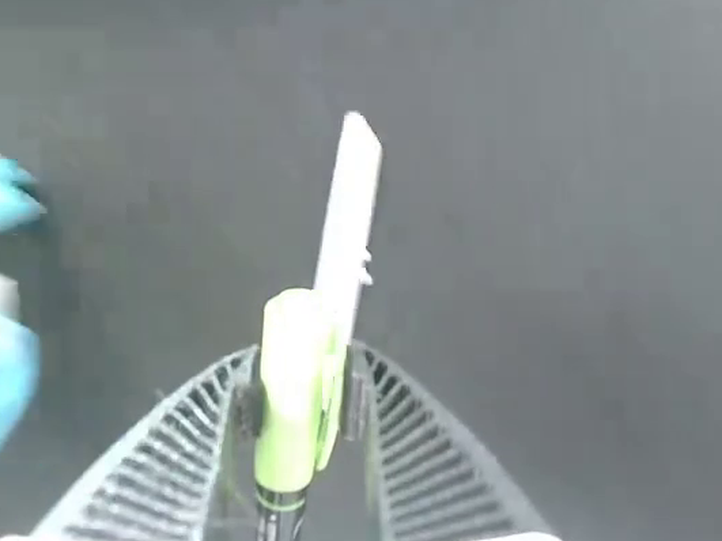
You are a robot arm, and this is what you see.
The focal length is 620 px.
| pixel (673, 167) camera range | 13.4 inches |
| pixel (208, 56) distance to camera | 13.1 inches |
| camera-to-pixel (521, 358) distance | 11.9 inches |
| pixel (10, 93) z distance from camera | 12.4 inches |
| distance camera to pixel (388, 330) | 11.8 inches |
